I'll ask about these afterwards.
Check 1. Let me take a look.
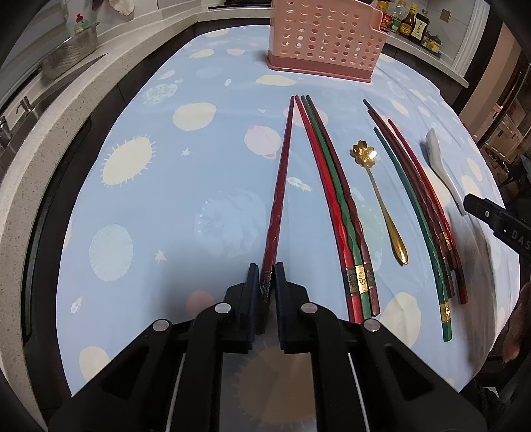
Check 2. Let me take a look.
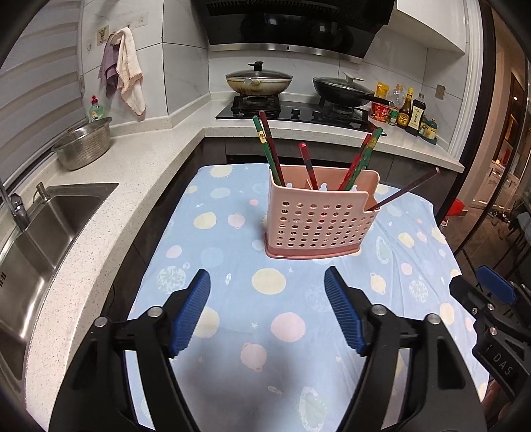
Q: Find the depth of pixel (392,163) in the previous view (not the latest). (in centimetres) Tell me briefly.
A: 17.9 cm from the camera.
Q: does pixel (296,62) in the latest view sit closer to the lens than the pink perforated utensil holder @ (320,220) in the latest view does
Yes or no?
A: no
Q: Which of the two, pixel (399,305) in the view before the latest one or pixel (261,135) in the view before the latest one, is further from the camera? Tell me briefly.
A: Pixel (261,135) in the view before the latest one.
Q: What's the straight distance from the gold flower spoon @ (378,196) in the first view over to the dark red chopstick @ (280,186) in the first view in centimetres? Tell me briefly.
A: Estimated: 8.8 cm.
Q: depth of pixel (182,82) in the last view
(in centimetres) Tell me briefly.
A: That's 69.4 cm.
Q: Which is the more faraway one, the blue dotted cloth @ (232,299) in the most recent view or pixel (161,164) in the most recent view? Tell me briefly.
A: Pixel (161,164) in the most recent view is further away.
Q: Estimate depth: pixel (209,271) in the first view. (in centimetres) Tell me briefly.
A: Roughly 12.6 cm from the viewpoint.
